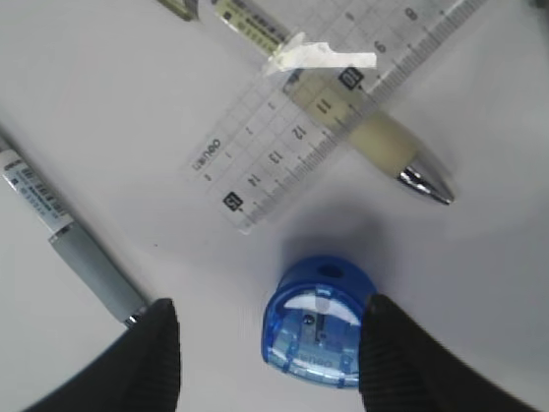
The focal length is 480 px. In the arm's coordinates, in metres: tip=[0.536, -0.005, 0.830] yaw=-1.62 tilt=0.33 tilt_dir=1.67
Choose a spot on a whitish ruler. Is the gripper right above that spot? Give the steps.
Whitish ruler: at (265, 147)
Going straight down, the gripper lands at: (304, 232)
Offset right in the picture ~ -0.012 m
Offset up in the picture ~ 0.030 m
Picture right, in the arm's axes = (cos(yaw), sin(yaw)) = (cos(-1.62), sin(-1.62)) = (-0.049, -0.999)
Picture up, in the arm's axes = (-sin(yaw), cos(yaw)) = (0.999, -0.049)
Move = offset right * picture right + offset up * picture up = -0.012 * (-0.049, -0.999) + 0.030 * (0.999, -0.049) = (0.031, 0.011) m
Goal = tip + move = (0.536, -0.005) + (0.031, 0.011) = (0.567, 0.006) m
Distance to move = sqrt(0.031**2 + 0.011**2) = 0.033 m
Lined up (within 0.02 m)? 0.033 >= 0.02, so no
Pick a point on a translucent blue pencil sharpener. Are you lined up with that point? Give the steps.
Translucent blue pencil sharpener: at (313, 316)
Going straight down, the gripper lands at: (304, 232)
Offset right in the picture ~ 0.008 m
Offset up in the picture ~ -0.019 m
Picture right, in the arm's axes = (cos(yaw), sin(yaw)) = (cos(-1.62), sin(-1.62)) = (-0.049, -0.999)
Picture up, in the arm's axes = (-sin(yaw), cos(yaw)) = (0.999, -0.049)
Move = offset right * picture right + offset up * picture up = 0.008 * (-0.049, -0.999) + (-0.019) * (0.999, -0.049) = (-0.019, -0.007) m
Goal = tip + move = (0.536, -0.005) + (-0.019, -0.007) = (0.517, -0.012) m
Distance to move = sqrt((-0.019)**2 + (-0.007)**2) = 0.02025 m
Lined up (within 0.02 m)? 0.02025 >= 0.02, so no
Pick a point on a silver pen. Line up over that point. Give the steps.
Silver pen: at (73, 243)
Going straight down, the gripper lands at: (304, 232)
Offset right in the picture ~ -0.083 m
Offset up in the picture ~ -0.014 m
Picture right, in the arm's axes = (cos(yaw), sin(yaw)) = (cos(-1.62), sin(-1.62)) = (-0.049, -0.999)
Picture up, in the arm's axes = (-sin(yaw), cos(yaw)) = (0.999, -0.049)
Move = offset right * picture right + offset up * picture up = -0.083 * (-0.049, -0.999) + (-0.014) * (0.999, -0.049) = (-0.010, 0.084) m
Goal = tip + move = (0.536, -0.005) + (-0.010, 0.084) = (0.526, 0.079) m
Distance to move = sqrt((-0.010)**2 + 0.084**2) = 0.085 m
Lined up before the move (within 0.02 m)? 0.085 >= 0.02, so no
